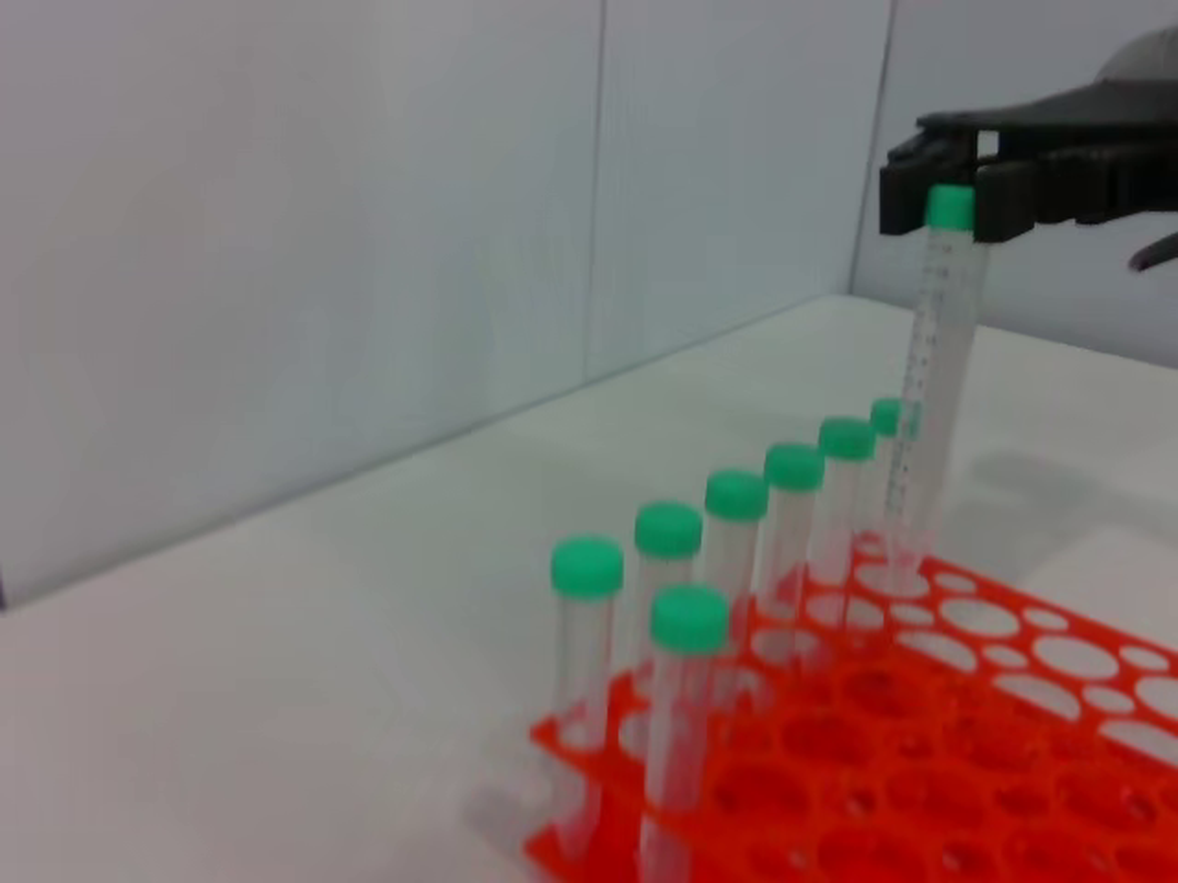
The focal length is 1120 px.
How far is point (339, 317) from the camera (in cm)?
58.7
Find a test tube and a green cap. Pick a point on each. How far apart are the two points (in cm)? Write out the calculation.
Test tube: pixel (586, 561), depth ≈ 32.0 cm
Green cap: pixel (689, 615), depth ≈ 29.7 cm
Difference across the image ≈ 3.0 cm
Depth difference = 32.0 − 29.7 = 2.3 cm
Distance = √(difference across the image² + depth difference²) = √(3.0² + 2.3²) = 3.8 cm
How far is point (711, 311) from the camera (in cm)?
86.2
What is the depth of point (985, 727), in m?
0.367
